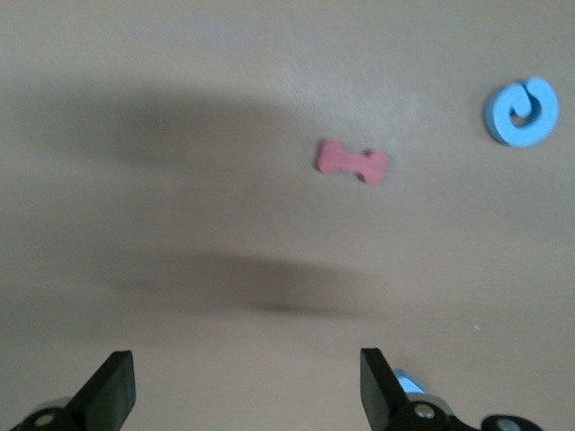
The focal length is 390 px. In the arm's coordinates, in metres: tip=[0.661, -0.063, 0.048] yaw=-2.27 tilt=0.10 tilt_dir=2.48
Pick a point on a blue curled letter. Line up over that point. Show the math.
Blue curled letter: pixel (530, 98)
Going straight down, the gripper lands at: (252, 300)
Error right in the picture ~ 0.141 m
Error up in the picture ~ 0.108 m
Picture right, in the arm's axes = (cos(yaw), sin(yaw)) = (cos(-2.27), sin(-2.27)) = (-0.644, -0.765)
Picture up, in the arm's axes = (-sin(yaw), cos(yaw)) = (0.765, -0.644)
Move = error right * picture right + error up * picture up = 0.141 * (-0.644, -0.765) + 0.108 * (0.765, -0.644) = (-0.008, -0.177) m
New position = tip + move = (0.661, -0.063) + (-0.008, -0.177) = (0.653, -0.240) m
Distance to move = sqrt((-0.008)**2 + (-0.177)**2) = 0.177 m
Already lined up (within 0.02 m)? 0.177 >= 0.02, so no
